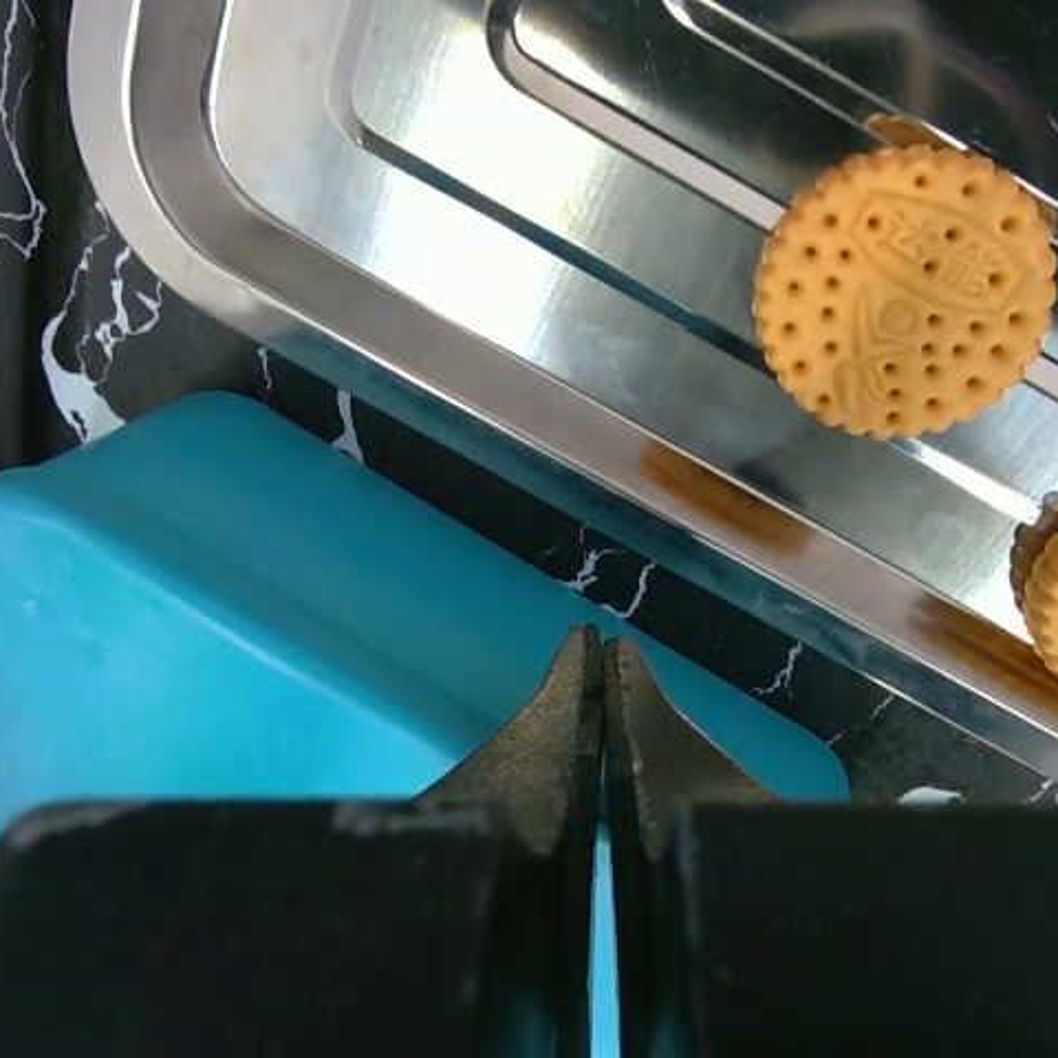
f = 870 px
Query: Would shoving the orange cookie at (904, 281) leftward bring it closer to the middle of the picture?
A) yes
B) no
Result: A
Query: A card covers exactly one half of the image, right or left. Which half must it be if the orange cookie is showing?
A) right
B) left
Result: B
